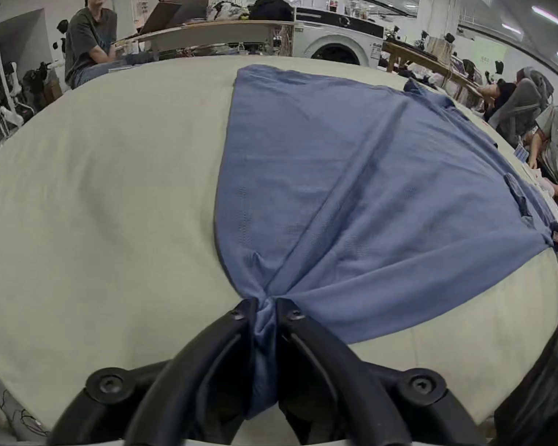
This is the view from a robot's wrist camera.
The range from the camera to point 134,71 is 52 centimetres.
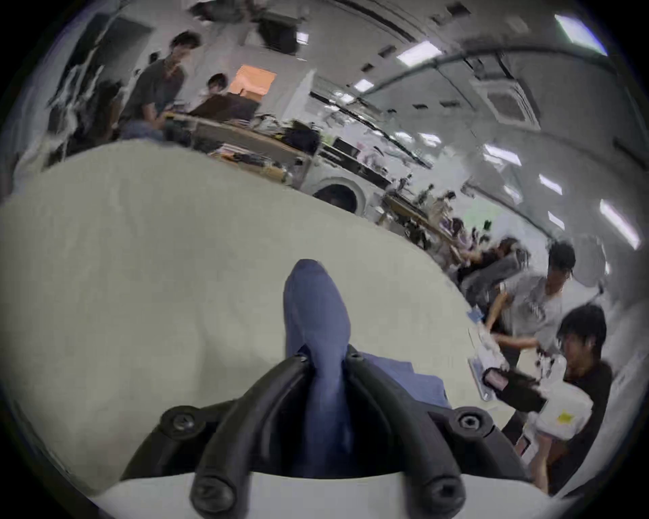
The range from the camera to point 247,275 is 33 centimetres.
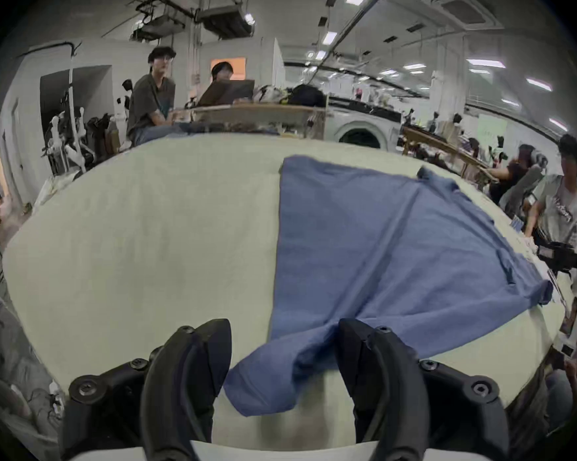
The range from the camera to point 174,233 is 21 centimetres.
